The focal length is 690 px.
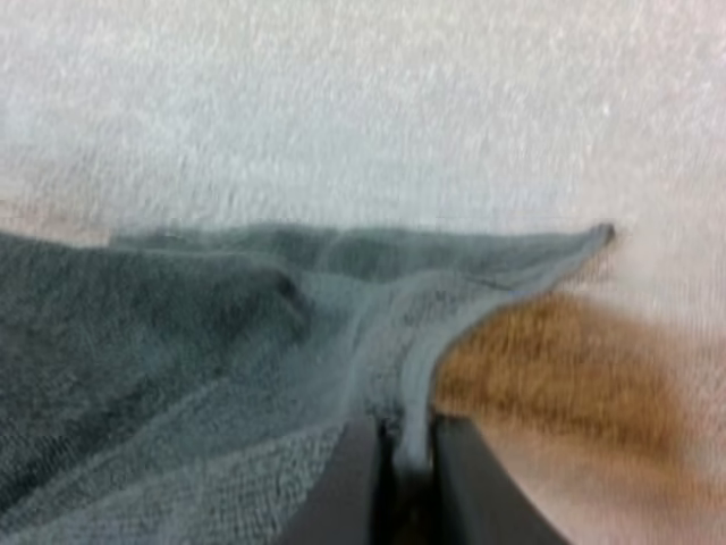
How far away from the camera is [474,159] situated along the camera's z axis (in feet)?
1.243

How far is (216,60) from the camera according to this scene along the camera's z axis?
1.426ft

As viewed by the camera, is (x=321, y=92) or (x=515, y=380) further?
(x=321, y=92)

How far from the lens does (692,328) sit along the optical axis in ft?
1.107

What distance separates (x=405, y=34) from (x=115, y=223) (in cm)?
21.2

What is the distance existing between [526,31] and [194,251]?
229mm

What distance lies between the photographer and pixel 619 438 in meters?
0.330

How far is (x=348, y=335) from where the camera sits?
336 millimetres

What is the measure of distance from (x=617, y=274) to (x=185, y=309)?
0.222m

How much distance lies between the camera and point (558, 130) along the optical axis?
14.52 inches

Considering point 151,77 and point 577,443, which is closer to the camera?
point 577,443

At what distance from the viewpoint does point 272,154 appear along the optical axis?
41.3cm

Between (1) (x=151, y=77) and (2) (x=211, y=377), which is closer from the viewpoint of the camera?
(2) (x=211, y=377)

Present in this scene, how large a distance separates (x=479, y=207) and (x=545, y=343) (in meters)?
0.085

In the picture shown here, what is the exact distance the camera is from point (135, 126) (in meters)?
0.444

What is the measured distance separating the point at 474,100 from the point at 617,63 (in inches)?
2.98

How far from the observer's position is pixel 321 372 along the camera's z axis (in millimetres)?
336

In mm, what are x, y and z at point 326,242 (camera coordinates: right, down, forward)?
(-26, -23, 390)

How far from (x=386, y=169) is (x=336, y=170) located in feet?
0.098

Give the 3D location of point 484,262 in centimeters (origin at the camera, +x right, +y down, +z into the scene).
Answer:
(6.0, -1.1, 36.2)

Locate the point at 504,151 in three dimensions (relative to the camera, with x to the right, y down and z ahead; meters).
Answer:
(0.072, -0.071, 0.375)
